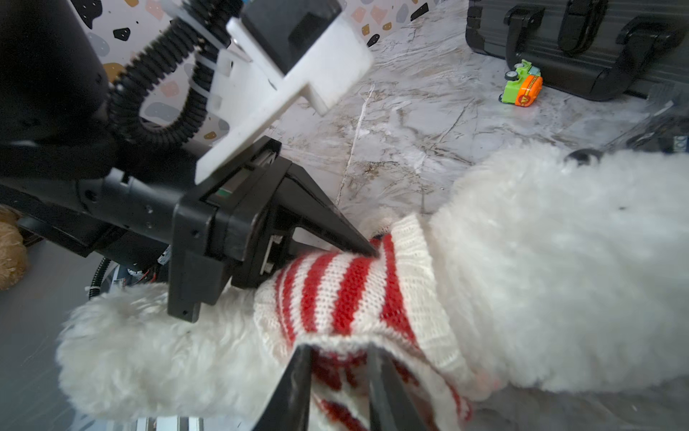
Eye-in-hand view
1. Please find the distance between the fluffy teddy bear near (532, 289) and the gripper's fingertips. Round it.
approx. 3 inches
2. you need to point at the knitted sweater near (338, 302) - up or down in your camera picture?
up
3. The knitted sweater near (338, 302) — depth? Round it.
approx. 4 inches
